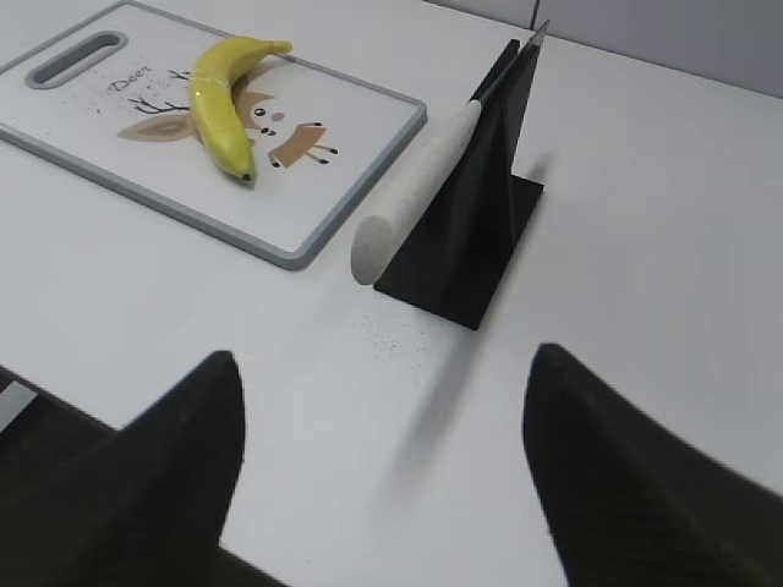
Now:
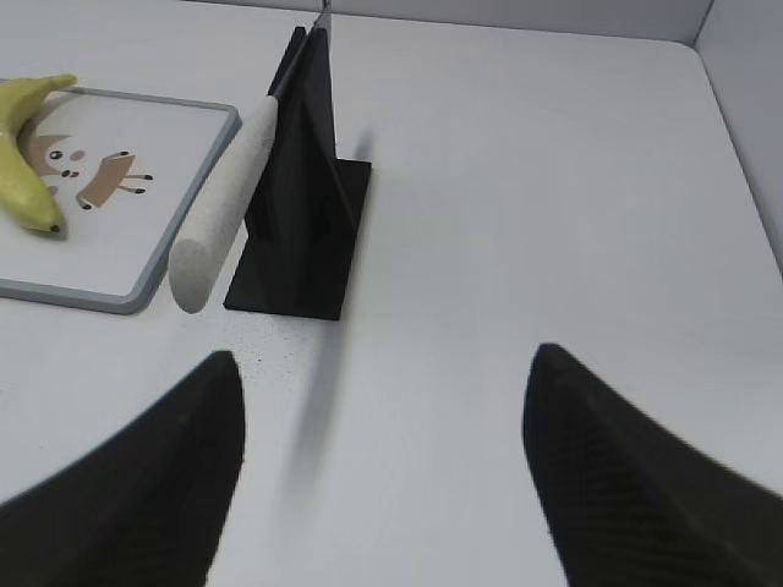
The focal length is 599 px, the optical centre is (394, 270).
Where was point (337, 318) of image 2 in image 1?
[475, 327]
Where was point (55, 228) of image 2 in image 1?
[247, 176]
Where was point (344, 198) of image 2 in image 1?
[512, 213]
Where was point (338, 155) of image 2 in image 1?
[513, 172]
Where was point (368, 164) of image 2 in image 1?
[541, 186]
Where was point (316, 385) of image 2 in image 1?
[440, 385]
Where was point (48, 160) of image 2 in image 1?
[252, 115]
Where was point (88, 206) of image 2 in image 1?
[277, 164]
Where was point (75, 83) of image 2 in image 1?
[290, 51]
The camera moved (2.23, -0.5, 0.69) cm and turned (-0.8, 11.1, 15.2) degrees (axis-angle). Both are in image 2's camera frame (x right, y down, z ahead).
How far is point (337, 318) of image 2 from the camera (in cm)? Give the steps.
Match in image 1: (475, 327)
Lens distortion: small
With the camera's turn undone = (475, 327) rotated by (0.8, -11.1, -15.2) degrees = (371, 310)
Disparity in x = 371 − 337 = 34 px
Pixels from centre = 371 − 394 = -23 px
Depth = (focal length × move right − pixels from centre × move ahead) / disparity = (599 × 2.23 − (-23) × 0.69) / 34 = (1335.77 − (-15.87)) / 34 = 1351.64 / 34 = 39.8 cm
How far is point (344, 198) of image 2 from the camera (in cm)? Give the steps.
Match in image 1: (512, 213)
Lens distortion: small
With the camera's turn undone = (512, 213) rotated by (0.8, -11.1, -15.2) degrees = (376, 192)
Disparity in x = 376 − 344 = 32 px
Pixels from centre = 376 − 394 = -18 px
Depth = (focal length × move right − pixels from centre × move ahead) / disparity = (599 × 2.23 − (-18) × 0.69) / 32 = (1335.77 − (-12.42)) / 32 = 1348.19 / 32 = 42.1 cm
